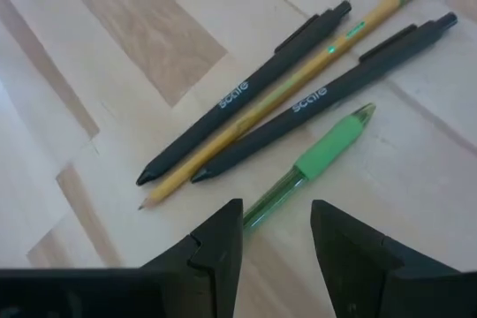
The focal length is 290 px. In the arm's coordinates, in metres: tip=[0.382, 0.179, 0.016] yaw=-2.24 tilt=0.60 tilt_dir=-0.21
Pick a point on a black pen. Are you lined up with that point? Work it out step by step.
Black pen: at (413, 39)
Where the gripper would land if lowered vertically: (291, 210)
Gap right in the image ≈ 0.058 m
Gap up in the image ≈ 0.078 m
Image right, in the arm's axes = (cos(yaw), sin(yaw)) = (cos(-2.24), sin(-2.24)) = (-0.620, -0.784)
Image up, in the arm's axes = (-sin(yaw), cos(yaw)) = (0.784, -0.620)
Move = gap right × image right + gap up × image up = 0.058 × (-0.620, -0.784) + 0.078 × (0.784, -0.620) = (0.025, -0.094) m
New position = tip + move = (0.382, 0.179) + (0.025, -0.094) = (0.407, 0.085) m
Length of the move = √(0.025² + (-0.094)²) = 0.097 m
Lined up (within 0.02 m)? 0.097 ≥ 0.02, so no
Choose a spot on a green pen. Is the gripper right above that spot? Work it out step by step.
Green pen: at (317, 158)
Where the gripper would land if lowered vertically: (291, 210)
Gap right in the image ≈ 0.013 m
Gap up in the image ≈ 0.023 m
Image right, in the arm's axes = (cos(yaw), sin(yaw)) = (cos(-2.24), sin(-2.24)) = (-0.620, -0.784)
Image up, in the arm's axes = (-sin(yaw), cos(yaw)) = (0.784, -0.620)
Move = gap right × image right + gap up × image up = 0.013 × (-0.620, -0.784) + 0.023 × (0.784, -0.620) = (0.010, -0.024) m
New position = tip + move = (0.382, 0.179) + (0.010, -0.024) = (0.392, 0.155) m
Length of the move = √(0.010² + (-0.024)²) = 0.026 m
Lined up (within 0.02 m)? 0.026 ≥ 0.02, so no
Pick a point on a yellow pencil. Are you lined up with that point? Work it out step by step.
Yellow pencil: at (160, 194)
Where the gripper would land if lowered vertically: (291, 210)
Gap right in the image ≈ -0.072 m
Gap up in the image ≈ 0.008 m
Image right, in the arm's axes = (cos(yaw), sin(yaw)) = (cos(-2.24), sin(-2.24)) = (-0.620, -0.784)
Image up, in the arm's axes = (-sin(yaw), cos(yaw)) = (0.784, -0.620)
Move = gap right × image right + gap up × image up = -0.072 × (-0.620, -0.784) + 0.008 × (0.784, -0.620) = (0.051, 0.051) m
New position = tip + move = (0.382, 0.179) + (0.051, 0.051) = (0.433, 0.230) m
Length of the move = √(0.051² + 0.051²) = 0.072 m
Lined up (within 0.02 m)? 0.072 ≥ 0.02, so no
